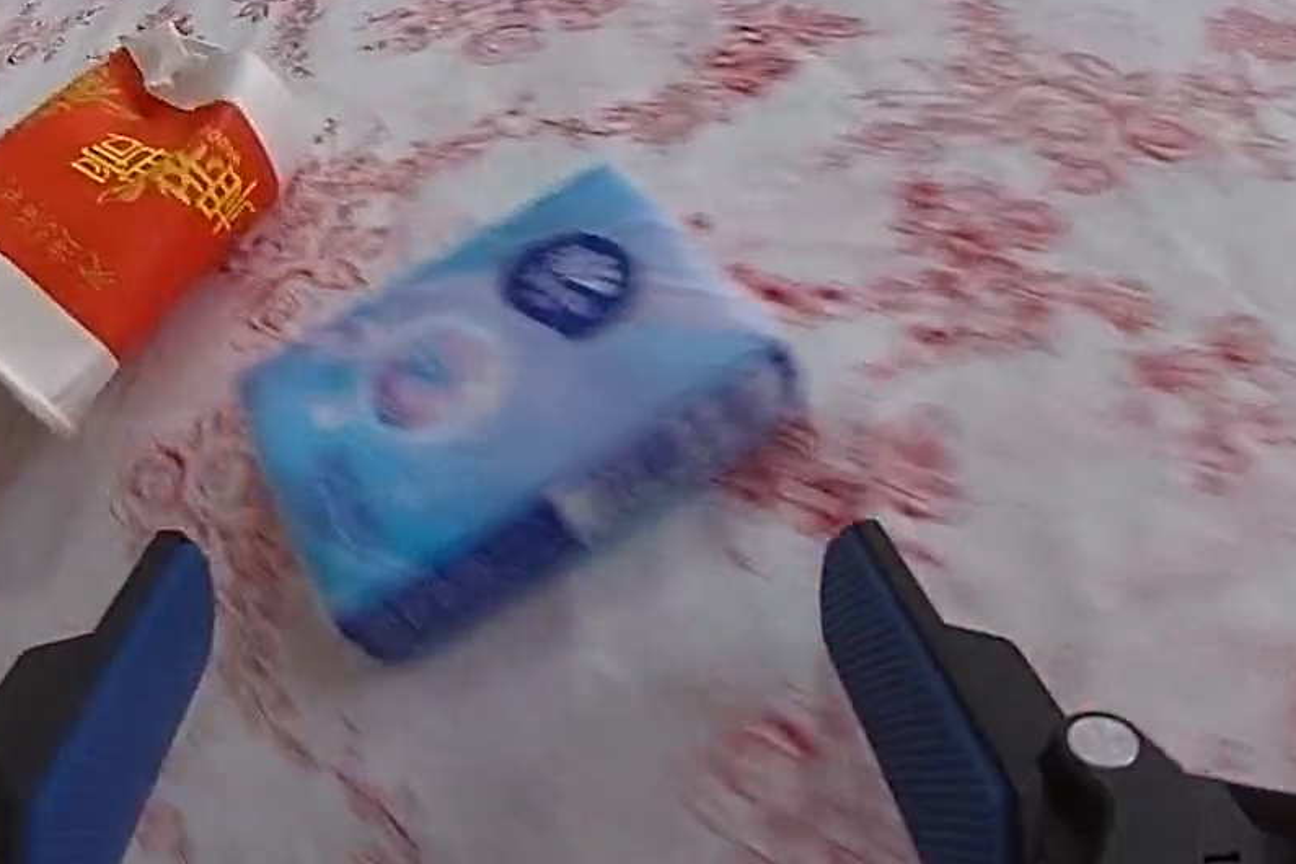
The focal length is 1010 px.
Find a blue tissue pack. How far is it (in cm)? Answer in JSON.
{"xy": [527, 379], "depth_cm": 14.1}
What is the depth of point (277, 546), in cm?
15.9
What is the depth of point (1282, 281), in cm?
12.7
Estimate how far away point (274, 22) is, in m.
0.276
